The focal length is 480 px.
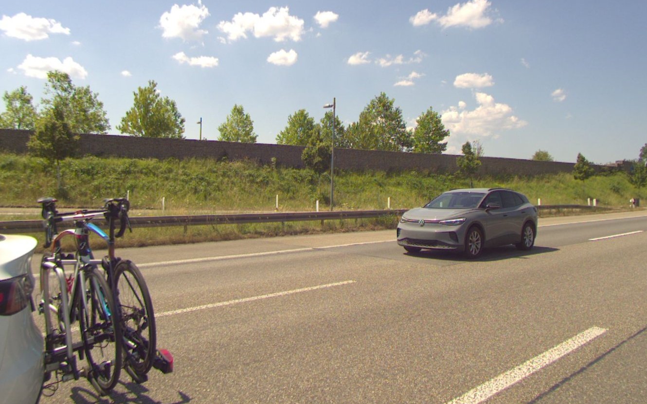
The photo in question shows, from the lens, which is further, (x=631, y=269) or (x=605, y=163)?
(x=605, y=163)

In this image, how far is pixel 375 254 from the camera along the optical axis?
1144cm

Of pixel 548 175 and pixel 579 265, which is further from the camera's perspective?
pixel 548 175

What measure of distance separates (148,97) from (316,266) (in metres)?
32.2

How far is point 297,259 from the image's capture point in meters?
10.5

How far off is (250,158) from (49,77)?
18.2 metres

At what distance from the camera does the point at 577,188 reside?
64.8 meters

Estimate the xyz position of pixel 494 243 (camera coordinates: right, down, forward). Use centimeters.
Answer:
(404, 95, 1199)

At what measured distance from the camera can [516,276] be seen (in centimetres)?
885

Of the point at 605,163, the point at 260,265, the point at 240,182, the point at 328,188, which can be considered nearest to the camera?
the point at 260,265

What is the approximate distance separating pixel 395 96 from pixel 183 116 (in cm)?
2681

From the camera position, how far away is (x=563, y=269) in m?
9.84

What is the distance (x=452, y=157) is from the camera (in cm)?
5483

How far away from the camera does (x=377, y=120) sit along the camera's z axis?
60.5 m

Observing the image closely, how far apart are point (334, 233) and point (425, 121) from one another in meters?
51.2

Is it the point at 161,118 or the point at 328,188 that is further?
the point at 328,188

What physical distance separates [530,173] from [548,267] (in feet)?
190

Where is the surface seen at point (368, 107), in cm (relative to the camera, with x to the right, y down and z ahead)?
(533, -1108, 5895)

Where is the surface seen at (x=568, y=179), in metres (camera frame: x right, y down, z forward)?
(32.33, -2.94, 67.14)

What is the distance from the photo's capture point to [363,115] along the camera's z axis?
50.2m

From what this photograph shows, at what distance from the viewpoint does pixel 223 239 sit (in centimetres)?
1444

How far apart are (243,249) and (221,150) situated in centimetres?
2822

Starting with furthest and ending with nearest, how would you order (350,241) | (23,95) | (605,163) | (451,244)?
(605,163), (23,95), (350,241), (451,244)
